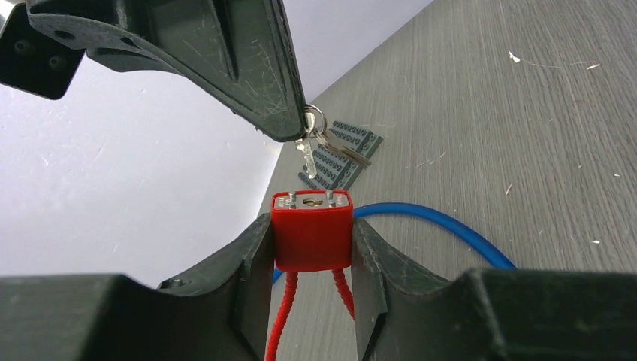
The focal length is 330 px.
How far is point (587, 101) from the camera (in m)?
0.26
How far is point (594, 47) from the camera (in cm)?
28.0
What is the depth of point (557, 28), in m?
0.32
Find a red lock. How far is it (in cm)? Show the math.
Pixel: (312, 213)
Endpoints: (312, 190), (312, 271)
Apparent span = 271 − 190 = 81 px
True span ≈ 3.4 cm
Depth = focal length × true span ÷ apparent span = 330 × 3.4 ÷ 81 = 13.9 cm
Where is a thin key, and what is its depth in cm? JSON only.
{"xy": [328, 139], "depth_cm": 14.3}
